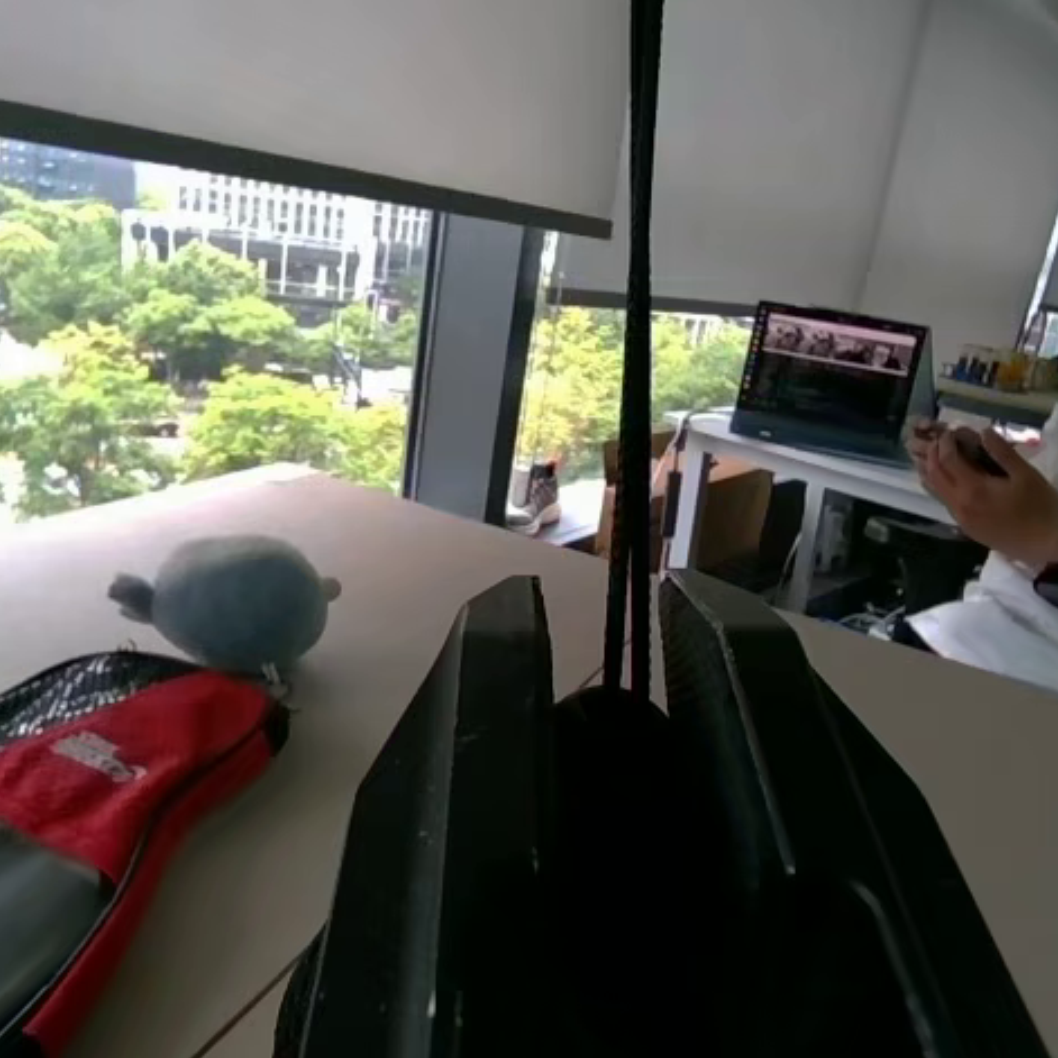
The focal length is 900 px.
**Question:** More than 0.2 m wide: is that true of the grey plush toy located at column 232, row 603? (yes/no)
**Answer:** No.

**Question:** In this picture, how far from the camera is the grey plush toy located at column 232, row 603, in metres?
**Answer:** 0.404 m.

